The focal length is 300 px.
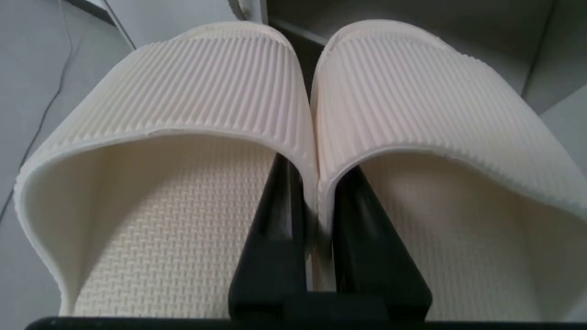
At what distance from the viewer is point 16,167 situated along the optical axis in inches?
40.17

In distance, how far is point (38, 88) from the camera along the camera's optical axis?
45.52 inches

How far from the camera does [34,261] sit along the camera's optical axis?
0.91 m

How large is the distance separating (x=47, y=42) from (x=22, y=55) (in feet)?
0.35

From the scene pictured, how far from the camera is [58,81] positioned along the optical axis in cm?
116.2

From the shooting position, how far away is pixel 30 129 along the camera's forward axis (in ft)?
3.55

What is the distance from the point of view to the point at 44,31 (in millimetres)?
1253

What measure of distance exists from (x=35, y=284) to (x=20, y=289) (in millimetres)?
44

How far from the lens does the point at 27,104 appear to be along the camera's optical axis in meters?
1.13

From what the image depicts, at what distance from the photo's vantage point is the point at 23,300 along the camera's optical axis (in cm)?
88.0

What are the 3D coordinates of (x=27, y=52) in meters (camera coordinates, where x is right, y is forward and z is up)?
(-1.081, 1.227, 0.459)

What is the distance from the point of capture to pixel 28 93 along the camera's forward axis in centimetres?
114.7

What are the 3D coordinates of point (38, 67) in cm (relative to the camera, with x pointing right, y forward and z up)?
(-101.0, 119.6, 38.9)

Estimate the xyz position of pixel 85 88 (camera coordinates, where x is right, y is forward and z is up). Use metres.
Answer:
(-0.779, 1.136, 0.289)
